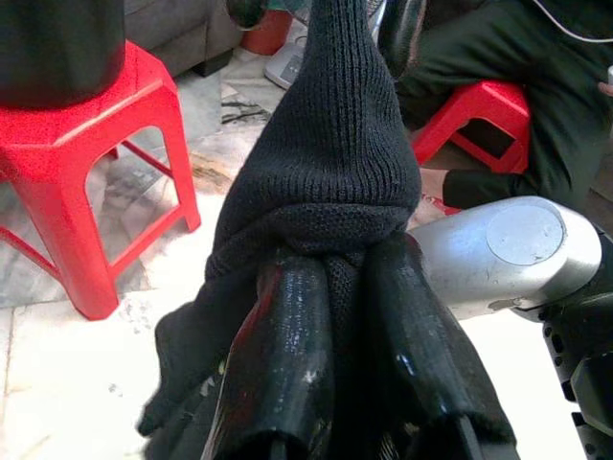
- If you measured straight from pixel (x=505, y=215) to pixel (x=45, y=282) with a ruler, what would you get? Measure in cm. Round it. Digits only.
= 83
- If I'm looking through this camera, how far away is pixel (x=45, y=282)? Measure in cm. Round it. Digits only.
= 77
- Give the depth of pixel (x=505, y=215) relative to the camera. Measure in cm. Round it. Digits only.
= 27
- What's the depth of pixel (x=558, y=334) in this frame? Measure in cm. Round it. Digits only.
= 26
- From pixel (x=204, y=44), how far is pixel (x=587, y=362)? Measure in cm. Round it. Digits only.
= 115
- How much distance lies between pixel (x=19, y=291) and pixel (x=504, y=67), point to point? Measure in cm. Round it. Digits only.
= 111
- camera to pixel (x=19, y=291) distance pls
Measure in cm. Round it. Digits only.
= 75
